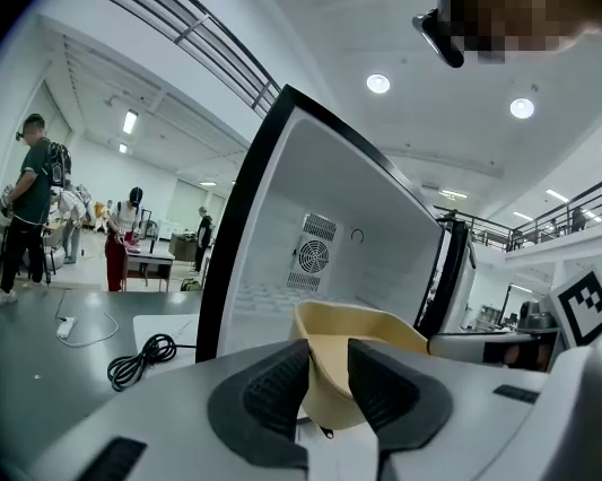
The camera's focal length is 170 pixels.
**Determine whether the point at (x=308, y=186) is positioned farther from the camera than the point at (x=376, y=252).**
No

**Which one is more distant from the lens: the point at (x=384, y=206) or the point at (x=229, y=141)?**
The point at (x=229, y=141)

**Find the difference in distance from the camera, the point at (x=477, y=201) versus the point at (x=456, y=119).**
Around 1.51 metres

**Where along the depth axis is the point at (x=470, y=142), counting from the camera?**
Around 2.89 metres

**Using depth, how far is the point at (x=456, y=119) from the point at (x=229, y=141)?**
Around 4.94 metres

